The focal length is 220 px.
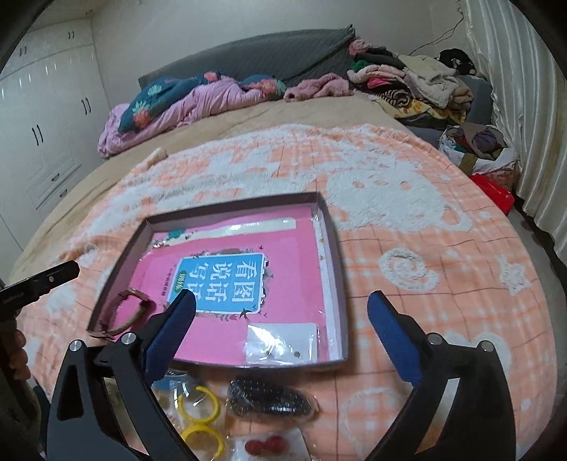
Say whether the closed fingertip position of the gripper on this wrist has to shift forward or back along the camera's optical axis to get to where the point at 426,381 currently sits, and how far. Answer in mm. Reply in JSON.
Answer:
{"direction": "back", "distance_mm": 84}

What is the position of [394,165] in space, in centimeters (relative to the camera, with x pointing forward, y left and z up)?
(40.2, -24.1, 14.4)

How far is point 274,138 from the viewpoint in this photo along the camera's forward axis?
61.3 cm

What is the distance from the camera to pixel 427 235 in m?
0.250

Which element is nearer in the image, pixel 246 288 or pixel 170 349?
pixel 170 349

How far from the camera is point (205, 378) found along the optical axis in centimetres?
17.0

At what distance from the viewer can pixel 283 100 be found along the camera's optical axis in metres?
1.213

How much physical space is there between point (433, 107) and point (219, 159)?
4.749 ft

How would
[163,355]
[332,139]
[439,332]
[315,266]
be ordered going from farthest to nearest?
[332,139] → [315,266] → [439,332] → [163,355]

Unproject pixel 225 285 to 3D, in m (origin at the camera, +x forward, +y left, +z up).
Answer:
(0.245, 0.065, -0.061)

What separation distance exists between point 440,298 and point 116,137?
1846 mm

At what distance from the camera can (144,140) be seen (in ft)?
3.962

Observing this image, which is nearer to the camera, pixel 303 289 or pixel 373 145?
pixel 303 289

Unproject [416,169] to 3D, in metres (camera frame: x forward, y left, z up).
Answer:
(0.374, -0.281, 0.132)

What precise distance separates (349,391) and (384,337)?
102 mm

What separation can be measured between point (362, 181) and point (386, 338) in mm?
338

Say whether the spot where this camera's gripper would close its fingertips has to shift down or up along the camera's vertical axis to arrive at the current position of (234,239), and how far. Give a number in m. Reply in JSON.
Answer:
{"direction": "up", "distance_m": 0.028}

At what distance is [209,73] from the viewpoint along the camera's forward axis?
1.369m

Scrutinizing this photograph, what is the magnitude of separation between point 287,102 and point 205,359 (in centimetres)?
131.9

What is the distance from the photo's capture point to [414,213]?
287 millimetres

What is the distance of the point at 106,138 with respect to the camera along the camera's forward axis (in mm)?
1150

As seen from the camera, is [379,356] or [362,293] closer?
[379,356]

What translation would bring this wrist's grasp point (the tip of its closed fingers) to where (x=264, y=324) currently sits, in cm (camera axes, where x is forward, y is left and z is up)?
(6.2, 1.7, -4.9)

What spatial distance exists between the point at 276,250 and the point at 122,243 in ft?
1.009

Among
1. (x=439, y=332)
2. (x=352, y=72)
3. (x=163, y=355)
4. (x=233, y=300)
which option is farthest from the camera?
(x=352, y=72)

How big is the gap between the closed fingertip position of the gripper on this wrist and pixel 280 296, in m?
0.103

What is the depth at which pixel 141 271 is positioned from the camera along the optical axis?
0.930 feet
